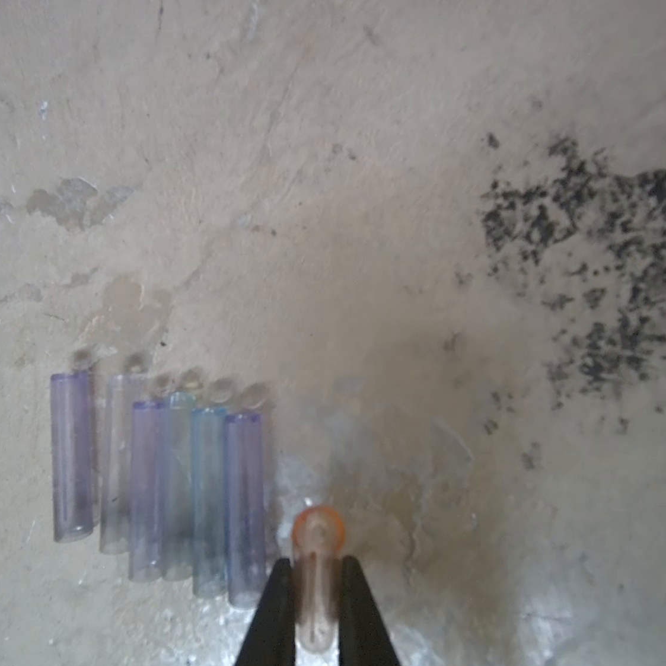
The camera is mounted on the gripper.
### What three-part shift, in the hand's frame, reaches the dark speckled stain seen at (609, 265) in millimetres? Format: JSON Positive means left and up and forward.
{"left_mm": -68, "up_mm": 64, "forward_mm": 30}

